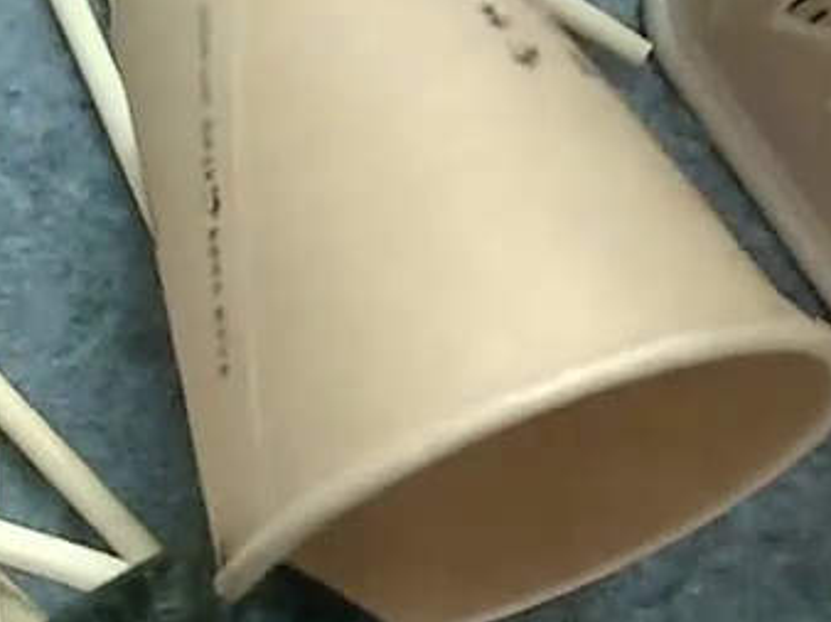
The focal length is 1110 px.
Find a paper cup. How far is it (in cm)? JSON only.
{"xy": [488, 357], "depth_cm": 9.7}
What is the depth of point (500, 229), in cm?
10.3
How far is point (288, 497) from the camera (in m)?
0.103
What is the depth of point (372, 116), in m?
0.114
